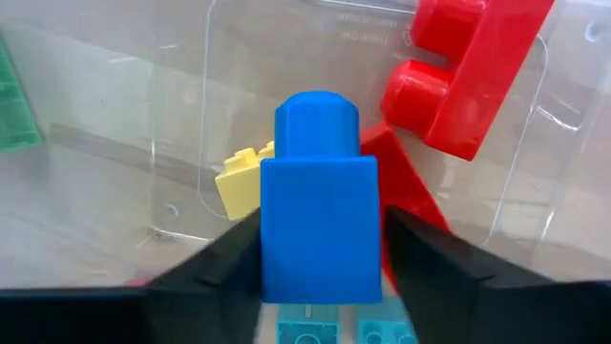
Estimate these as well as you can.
The gripper is, relative to the red block at pixel (442,101) in this image, on the left.
Shifting the light blue block at pixel (308,325) onto where the red block at pixel (442,101) is means going, along the camera's axes, 49 mm to the right, 104 mm up and 42 mm back.
